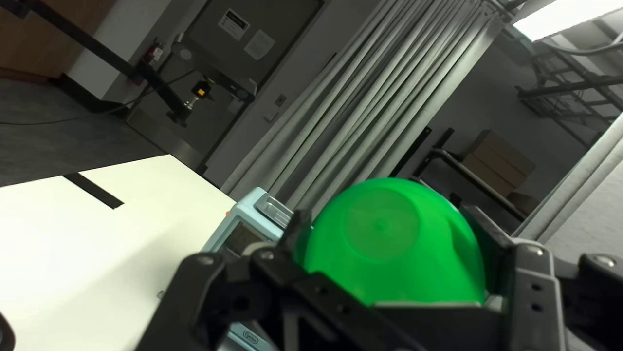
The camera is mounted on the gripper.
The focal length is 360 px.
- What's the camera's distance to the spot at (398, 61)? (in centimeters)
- 263.9 centimeters
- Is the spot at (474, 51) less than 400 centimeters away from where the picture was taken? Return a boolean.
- True
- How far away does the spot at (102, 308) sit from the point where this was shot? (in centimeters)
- 44.6 centimeters
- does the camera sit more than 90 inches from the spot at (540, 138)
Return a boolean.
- True
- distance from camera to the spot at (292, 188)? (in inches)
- 108.5 inches
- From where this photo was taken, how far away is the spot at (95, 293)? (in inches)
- 18.1 inches
